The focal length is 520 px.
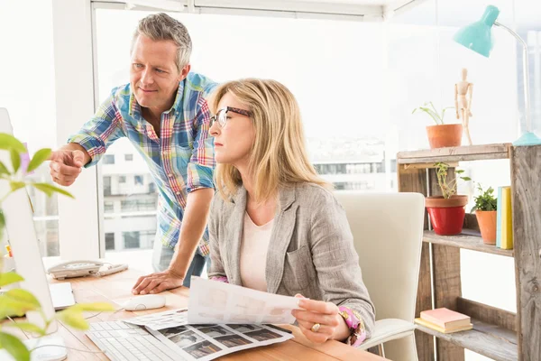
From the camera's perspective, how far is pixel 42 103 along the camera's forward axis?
12.6 feet

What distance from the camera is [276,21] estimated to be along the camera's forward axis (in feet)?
14.6

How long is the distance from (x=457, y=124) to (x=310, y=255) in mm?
1759

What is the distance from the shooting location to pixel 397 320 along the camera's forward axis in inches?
51.9

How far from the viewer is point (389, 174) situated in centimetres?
480

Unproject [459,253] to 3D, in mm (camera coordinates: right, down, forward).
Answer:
(1063, 408, 2900)

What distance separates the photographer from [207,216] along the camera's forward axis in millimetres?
1725

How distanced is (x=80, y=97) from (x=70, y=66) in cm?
24

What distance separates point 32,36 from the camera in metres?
3.83

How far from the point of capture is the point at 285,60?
14.6ft

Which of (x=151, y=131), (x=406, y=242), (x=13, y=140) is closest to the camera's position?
(x=13, y=140)

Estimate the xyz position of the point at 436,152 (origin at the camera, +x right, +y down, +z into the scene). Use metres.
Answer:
(0.85, -0.15, 2.63)

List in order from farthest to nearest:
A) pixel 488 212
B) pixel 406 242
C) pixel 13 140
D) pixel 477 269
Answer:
pixel 477 269, pixel 488 212, pixel 406 242, pixel 13 140

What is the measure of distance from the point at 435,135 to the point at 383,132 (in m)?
2.08

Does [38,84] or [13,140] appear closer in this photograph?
[13,140]

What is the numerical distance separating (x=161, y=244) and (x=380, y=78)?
10.7 ft

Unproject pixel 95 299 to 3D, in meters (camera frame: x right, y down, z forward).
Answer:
(-0.49, 0.33, 1.43)

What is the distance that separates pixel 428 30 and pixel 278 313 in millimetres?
3907

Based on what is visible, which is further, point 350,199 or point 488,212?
point 488,212

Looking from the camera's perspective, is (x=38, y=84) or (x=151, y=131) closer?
(x=151, y=131)

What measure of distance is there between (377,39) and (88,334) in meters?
4.30

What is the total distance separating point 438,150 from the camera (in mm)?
2617

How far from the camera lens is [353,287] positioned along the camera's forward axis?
3.93 ft
